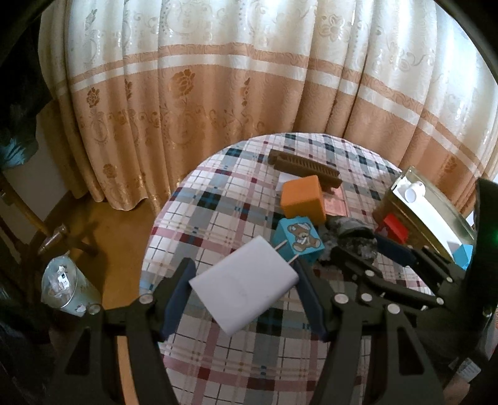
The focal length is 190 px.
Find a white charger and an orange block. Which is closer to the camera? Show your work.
White charger: pixel (241, 286), depth ~ 9.6 cm
Orange block: pixel (301, 198), depth ~ 17.5 cm
Depths: 9.6 < 17.5
Closer to the camera: white charger
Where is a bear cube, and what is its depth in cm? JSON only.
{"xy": [301, 236], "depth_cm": 15.9}
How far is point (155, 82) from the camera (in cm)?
42.9
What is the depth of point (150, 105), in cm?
47.8
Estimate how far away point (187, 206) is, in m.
0.196
